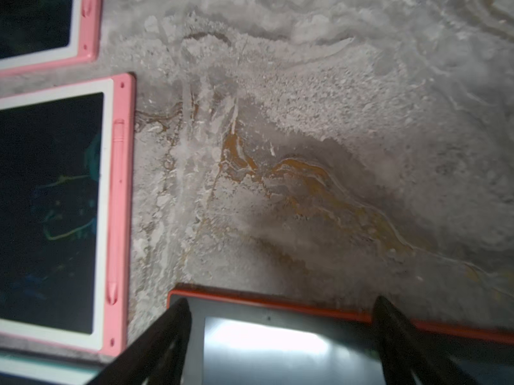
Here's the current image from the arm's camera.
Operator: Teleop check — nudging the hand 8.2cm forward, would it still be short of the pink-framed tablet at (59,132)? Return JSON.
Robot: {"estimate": true}
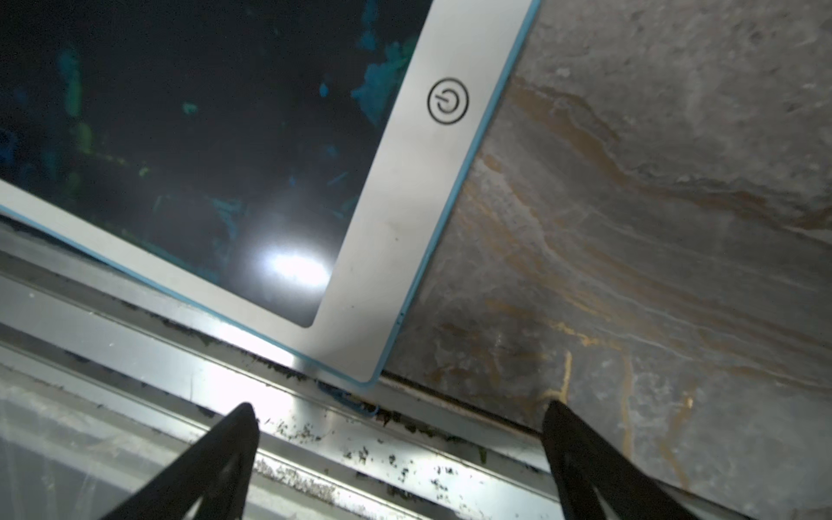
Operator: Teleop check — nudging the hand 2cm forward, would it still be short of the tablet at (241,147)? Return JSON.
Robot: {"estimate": true}
